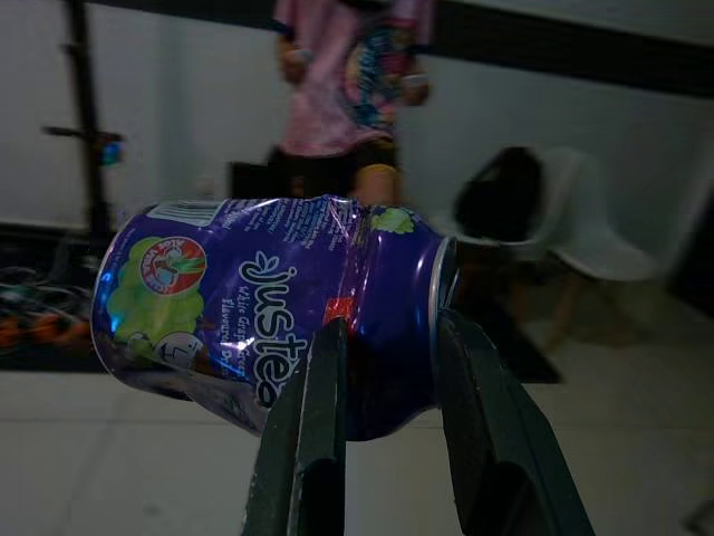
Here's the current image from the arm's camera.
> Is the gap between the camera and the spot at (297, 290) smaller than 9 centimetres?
no
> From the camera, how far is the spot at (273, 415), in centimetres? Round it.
8 centimetres
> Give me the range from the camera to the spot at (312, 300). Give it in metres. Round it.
0.12 metres
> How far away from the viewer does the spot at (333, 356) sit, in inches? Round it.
3 inches
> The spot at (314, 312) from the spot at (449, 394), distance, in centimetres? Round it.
4 centimetres
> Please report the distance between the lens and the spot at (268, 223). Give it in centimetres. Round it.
13 centimetres
